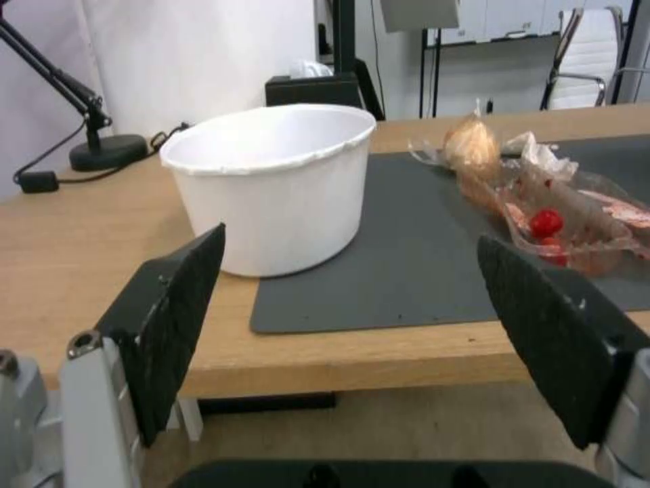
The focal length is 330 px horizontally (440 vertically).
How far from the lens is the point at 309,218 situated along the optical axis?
30.2 centimetres

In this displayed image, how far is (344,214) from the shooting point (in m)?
0.333

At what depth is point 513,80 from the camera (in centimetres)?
297.1

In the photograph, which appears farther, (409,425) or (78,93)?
(409,425)

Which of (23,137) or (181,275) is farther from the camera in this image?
(23,137)

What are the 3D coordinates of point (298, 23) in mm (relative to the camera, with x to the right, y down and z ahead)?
(-63, -396, 779)

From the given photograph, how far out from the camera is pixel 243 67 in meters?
0.811

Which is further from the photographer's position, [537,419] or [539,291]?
[537,419]

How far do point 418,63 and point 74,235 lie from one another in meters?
2.984

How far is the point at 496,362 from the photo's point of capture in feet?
0.808

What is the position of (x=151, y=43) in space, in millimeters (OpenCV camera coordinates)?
(-422, -369, 794)

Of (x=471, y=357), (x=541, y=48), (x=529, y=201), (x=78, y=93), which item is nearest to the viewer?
(x=471, y=357)

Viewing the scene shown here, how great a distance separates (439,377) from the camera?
253 mm

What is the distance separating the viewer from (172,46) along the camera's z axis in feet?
2.611

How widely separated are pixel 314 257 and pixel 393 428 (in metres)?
0.922

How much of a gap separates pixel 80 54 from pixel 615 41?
3.156 meters

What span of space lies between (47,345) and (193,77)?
2.190ft

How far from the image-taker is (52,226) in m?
0.461

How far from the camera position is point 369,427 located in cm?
110.3

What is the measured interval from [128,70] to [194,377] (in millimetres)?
790

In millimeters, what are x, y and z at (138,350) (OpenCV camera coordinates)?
(-43, 18, 75)

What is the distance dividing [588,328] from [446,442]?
44.03 inches

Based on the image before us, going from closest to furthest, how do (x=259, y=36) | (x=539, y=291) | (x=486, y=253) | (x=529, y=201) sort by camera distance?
(x=539, y=291) → (x=486, y=253) → (x=529, y=201) → (x=259, y=36)
